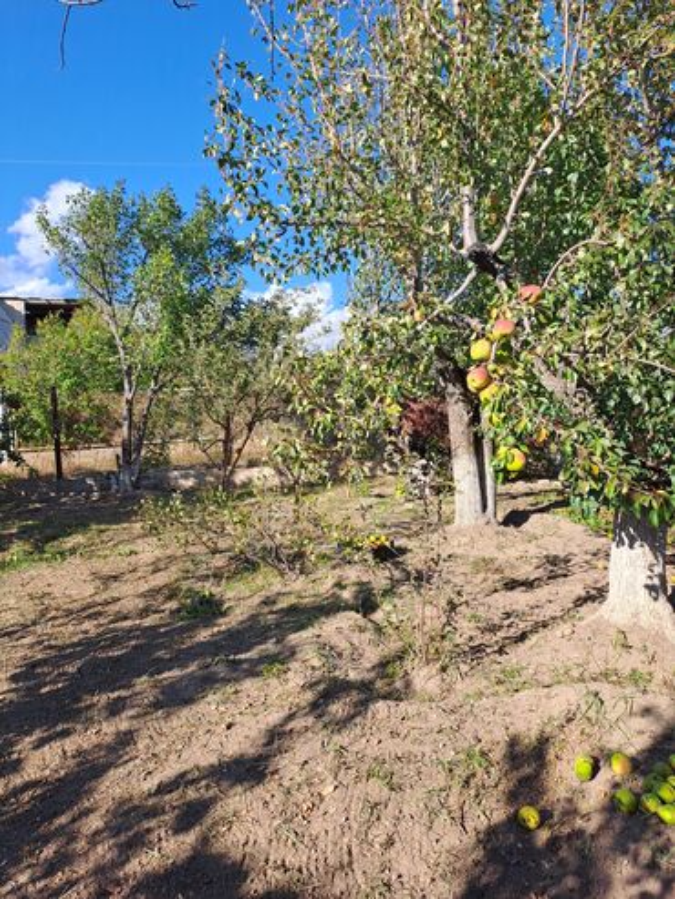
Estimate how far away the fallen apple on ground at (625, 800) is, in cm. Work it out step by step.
Endpoints: (625, 787), (625, 813)
Real size ~ 11.7 cm
Size in the image = 813 - 787 = 26 px
Focal length ~ 650 px
Distance from the camera = focal length * real size / size in the image = 650 * 11.7 / 26 = 292.5 cm
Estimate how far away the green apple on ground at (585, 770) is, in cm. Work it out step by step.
Endpoints: (585, 754), (585, 782)
Real size ~ 13.1 cm
Size in the image = 782 - 754 = 28 px
Distance from the camera = focal length * real size / size in the image = 650 * 13.1 / 28 = 304.1 cm
